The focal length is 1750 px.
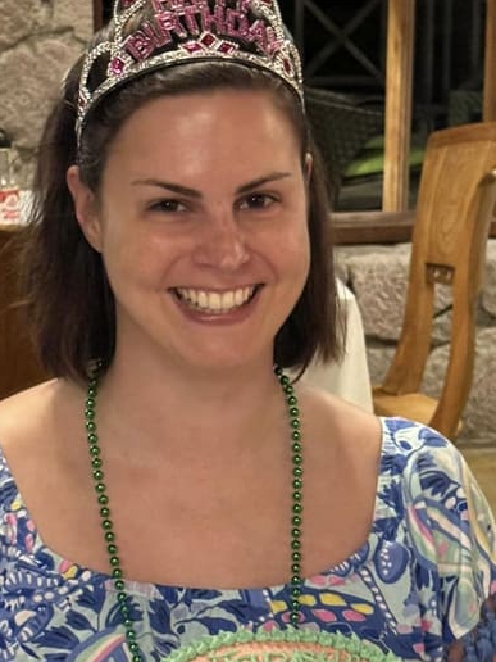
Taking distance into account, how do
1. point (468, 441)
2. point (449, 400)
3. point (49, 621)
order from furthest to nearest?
point (468, 441) → point (449, 400) → point (49, 621)

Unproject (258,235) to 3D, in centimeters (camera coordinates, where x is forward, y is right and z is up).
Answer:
(144, 1, 8)

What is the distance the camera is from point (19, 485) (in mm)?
1494

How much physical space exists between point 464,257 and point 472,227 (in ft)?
0.22

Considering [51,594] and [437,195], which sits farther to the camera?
[437,195]

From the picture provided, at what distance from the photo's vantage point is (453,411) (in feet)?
12.3

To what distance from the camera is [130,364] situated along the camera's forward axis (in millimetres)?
1516

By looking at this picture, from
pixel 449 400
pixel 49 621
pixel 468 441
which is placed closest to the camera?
pixel 49 621

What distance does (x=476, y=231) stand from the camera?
3.88 m

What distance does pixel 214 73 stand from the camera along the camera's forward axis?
1.46m

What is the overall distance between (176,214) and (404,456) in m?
0.31

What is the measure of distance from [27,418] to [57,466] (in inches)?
2.4

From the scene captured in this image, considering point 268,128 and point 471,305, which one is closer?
point 268,128

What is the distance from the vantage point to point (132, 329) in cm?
151

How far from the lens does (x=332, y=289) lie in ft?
5.42

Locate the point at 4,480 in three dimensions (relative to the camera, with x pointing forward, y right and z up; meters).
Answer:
(1.49, -0.21, -0.13)

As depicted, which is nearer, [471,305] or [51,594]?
[51,594]

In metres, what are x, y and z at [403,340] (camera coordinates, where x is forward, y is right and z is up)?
(4.18, 0.37, -0.02)

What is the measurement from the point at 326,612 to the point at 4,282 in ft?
4.29

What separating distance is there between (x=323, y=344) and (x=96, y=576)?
0.33m

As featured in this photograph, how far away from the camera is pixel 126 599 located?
1441 millimetres

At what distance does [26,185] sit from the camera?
4.66 metres

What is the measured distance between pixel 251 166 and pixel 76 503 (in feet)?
1.06
